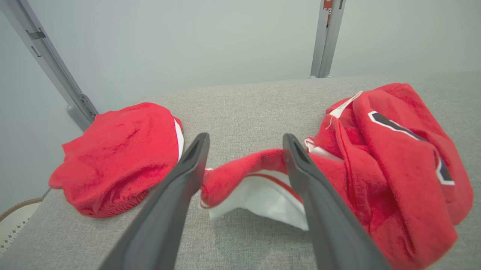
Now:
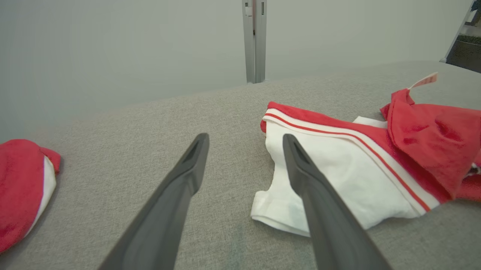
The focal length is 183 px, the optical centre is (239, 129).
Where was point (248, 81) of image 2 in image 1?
[311, 74]
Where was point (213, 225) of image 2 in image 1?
hidden
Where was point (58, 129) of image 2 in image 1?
[165, 99]
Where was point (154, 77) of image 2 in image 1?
[226, 62]
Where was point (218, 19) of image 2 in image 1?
[295, 11]
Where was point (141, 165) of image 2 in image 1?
[248, 135]
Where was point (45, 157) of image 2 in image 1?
[174, 119]
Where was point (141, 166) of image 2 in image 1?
[248, 136]
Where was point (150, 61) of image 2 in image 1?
[225, 48]
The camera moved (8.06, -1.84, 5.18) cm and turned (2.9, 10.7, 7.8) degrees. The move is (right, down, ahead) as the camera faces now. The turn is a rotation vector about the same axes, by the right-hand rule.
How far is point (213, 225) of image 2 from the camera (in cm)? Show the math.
Match in image 1: hidden, so can't triangulate
Estimated depth ≈ 15.6 cm
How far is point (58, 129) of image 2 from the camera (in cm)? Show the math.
Match in image 1: (165, 99)
Lens distortion: too large to triangulate
Estimated depth ≈ 30.7 cm
